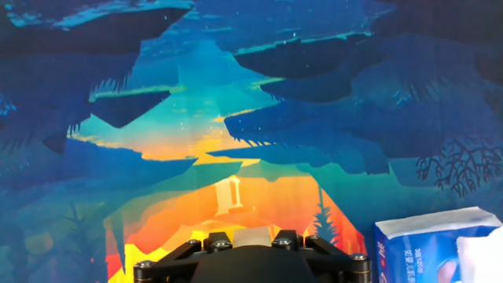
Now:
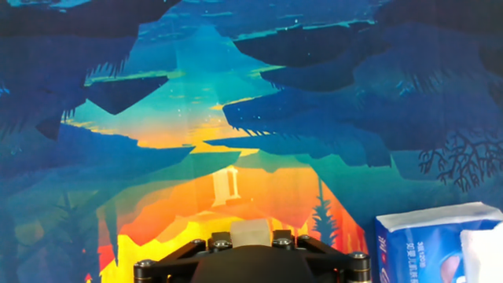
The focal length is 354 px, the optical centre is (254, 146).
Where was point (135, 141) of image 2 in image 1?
[139, 153]
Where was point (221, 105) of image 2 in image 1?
[222, 117]
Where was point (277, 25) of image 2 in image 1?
[275, 39]
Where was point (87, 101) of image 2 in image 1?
[92, 115]
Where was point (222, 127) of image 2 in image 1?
[223, 139]
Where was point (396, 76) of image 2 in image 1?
[393, 86]
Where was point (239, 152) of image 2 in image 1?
[240, 163]
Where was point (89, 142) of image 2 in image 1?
[95, 156]
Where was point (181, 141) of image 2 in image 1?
[184, 153]
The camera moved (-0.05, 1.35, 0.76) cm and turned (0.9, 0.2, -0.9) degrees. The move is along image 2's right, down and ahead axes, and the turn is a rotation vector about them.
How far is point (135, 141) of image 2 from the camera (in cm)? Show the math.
In image 1: (139, 153)
Lens distortion: small
With the camera's turn undone = (139, 153) rotated by (-0.9, -0.2, 0.9) degrees = (137, 157)
Shift in y = 157 - 141 = 16 px
Pixels from centre = 157 - 146 = 11 px
Depth = (focal length * move down - pixels from centre * move ahead) / shift = (354 * 1.35 - 11 * 0.76) / 16 = (477.9 - 8.36) / 16 = 469.54 / 16 = 29.3 cm
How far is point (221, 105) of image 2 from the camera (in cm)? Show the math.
In image 1: (222, 117)
Lens distortion: small
With the camera's turn undone = (222, 117) rotated by (-0.9, -0.2, 0.9) degrees = (221, 122)
Shift in y = 122 - 105 = 17 px
Pixels from centre = 122 - 146 = -24 px
Depth = (focal length * move down - pixels from centre * move ahead) / shift = (354 * 1.35 - (-24) * 0.76) / 17 = (477.9 - (-18.24)) / 17 = 496.14 / 17 = 29.2 cm
